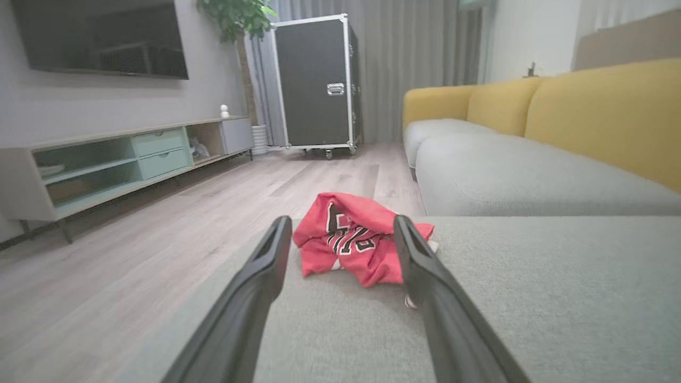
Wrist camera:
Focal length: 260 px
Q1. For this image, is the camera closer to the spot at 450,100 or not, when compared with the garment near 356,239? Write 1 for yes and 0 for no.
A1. 0

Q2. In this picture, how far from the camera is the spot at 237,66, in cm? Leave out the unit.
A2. 319.9

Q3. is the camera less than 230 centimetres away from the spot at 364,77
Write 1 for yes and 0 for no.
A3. 0

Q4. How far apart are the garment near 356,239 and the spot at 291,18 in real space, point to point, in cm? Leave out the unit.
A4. 392.0

